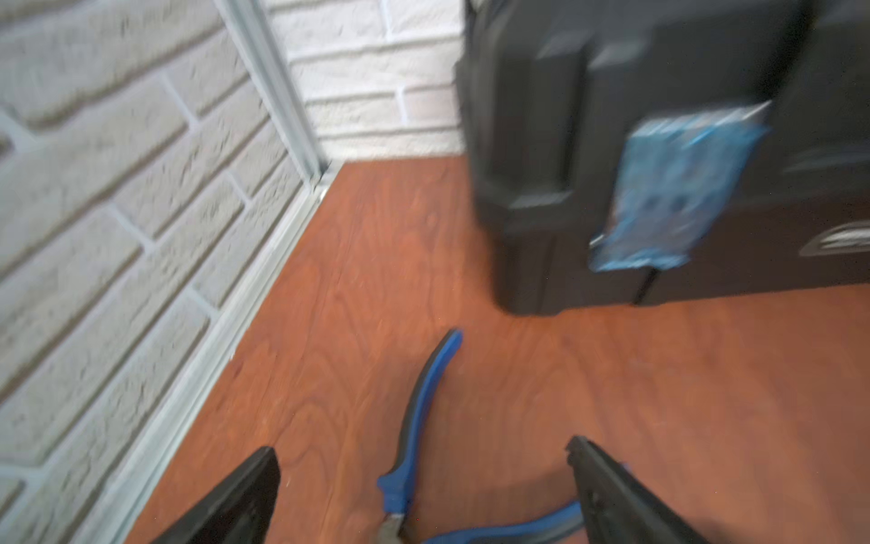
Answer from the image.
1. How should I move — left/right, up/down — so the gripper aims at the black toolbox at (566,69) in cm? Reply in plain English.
Needs 4.8 centimetres right and 10.0 centimetres up to point at the black toolbox at (566,69).
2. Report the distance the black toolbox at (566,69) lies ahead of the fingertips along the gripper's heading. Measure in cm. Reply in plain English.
6.5 centimetres more.
